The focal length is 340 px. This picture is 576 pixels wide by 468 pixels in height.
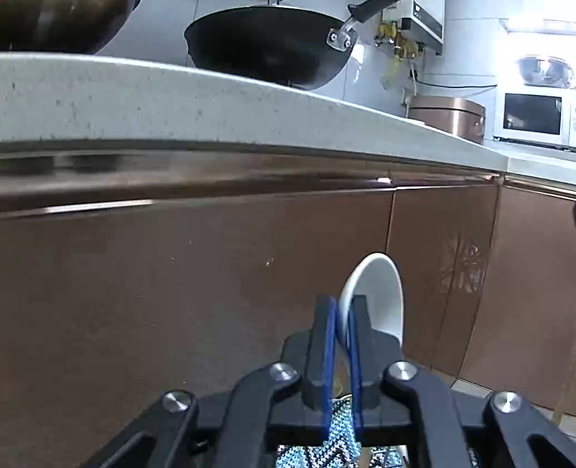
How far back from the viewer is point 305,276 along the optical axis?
0.313 meters

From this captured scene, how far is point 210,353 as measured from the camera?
253mm

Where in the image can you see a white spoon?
(375,302)

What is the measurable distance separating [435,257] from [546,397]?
0.715 meters

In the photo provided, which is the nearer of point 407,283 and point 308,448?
point 308,448

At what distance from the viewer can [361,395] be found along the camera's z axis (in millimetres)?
75

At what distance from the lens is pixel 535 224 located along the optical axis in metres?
0.726

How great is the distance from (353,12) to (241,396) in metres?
0.537

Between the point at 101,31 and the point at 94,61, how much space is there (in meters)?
0.293

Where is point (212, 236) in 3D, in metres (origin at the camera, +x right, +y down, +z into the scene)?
(-0.052, 0.002, 0.235)

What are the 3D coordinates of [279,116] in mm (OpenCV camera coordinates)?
(-8, -85, 238)

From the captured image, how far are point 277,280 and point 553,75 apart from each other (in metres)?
1.438

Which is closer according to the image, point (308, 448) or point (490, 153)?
point (308, 448)

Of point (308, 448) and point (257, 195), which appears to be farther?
point (308, 448)

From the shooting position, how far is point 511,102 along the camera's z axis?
3.711 feet

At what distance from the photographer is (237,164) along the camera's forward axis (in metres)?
0.234

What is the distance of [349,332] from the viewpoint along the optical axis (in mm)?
108

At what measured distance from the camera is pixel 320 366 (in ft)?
0.277
